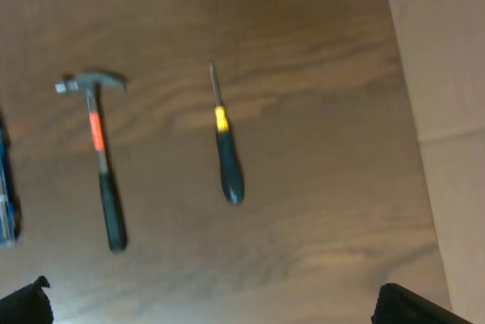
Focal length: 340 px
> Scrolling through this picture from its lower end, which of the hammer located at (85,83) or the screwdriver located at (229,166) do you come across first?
the screwdriver
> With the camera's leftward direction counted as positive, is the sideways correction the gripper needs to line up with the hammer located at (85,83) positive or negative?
positive
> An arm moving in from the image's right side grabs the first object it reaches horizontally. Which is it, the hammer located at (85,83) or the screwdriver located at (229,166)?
the screwdriver
